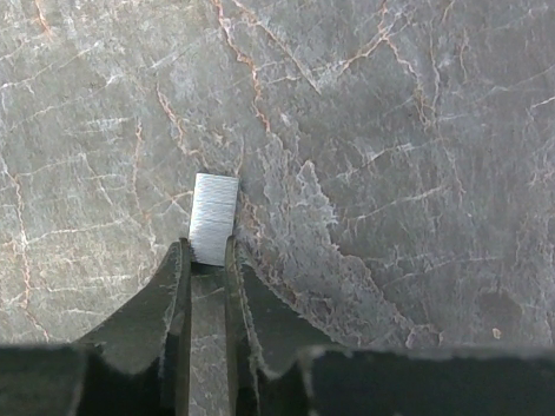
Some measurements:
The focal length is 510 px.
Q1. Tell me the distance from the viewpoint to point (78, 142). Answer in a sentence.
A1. Point (78, 142) is at a depth of 14.6 cm.

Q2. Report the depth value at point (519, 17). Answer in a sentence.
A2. Seen from the camera, point (519, 17) lies at a depth of 15.2 cm.

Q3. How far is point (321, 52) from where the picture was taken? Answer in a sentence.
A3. The picture puts point (321, 52) at a depth of 14.9 cm.

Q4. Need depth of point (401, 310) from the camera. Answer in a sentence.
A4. Point (401, 310) lies at roughly 16.0 cm from the camera.

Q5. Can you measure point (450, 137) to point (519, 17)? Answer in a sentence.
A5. The Euclidean distance from point (450, 137) to point (519, 17) measures 3.8 cm.

